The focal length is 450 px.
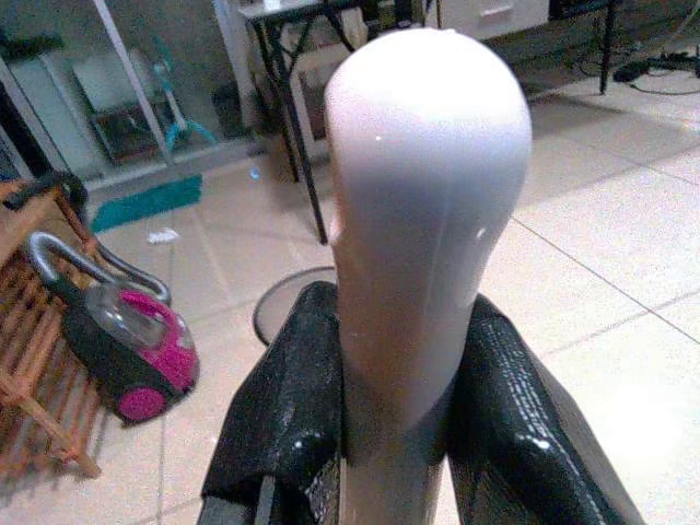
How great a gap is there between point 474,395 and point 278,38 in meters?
1.147

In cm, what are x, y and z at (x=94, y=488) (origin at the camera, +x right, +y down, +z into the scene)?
(-48.7, 42.6, 83.6)

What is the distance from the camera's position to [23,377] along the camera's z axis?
0.762 m

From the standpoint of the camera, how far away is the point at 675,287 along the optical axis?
0.960m

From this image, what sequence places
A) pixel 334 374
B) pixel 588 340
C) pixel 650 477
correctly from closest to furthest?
pixel 334 374 → pixel 650 477 → pixel 588 340

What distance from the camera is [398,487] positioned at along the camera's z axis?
7.6 cm

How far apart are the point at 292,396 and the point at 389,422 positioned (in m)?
0.017

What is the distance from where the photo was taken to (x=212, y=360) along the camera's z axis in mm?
1050

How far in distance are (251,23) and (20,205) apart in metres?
0.638

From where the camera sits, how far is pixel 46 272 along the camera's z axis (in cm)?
85.0

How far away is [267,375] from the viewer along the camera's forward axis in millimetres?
62

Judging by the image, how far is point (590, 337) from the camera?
0.895 metres

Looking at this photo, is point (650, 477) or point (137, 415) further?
point (137, 415)

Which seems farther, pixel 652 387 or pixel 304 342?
pixel 652 387

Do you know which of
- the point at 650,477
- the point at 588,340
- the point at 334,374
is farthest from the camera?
the point at 588,340

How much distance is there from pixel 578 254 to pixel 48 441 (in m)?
1.261

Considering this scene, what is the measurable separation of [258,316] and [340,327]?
75.3 cm

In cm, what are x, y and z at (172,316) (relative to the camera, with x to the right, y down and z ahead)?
(-40.0, 12.1, 98.6)

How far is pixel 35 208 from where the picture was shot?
0.947m

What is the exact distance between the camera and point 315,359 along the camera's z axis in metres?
0.063

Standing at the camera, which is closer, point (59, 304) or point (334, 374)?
point (334, 374)

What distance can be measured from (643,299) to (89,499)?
1171 millimetres

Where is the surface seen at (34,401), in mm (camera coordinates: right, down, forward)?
(-546, 240, 760)
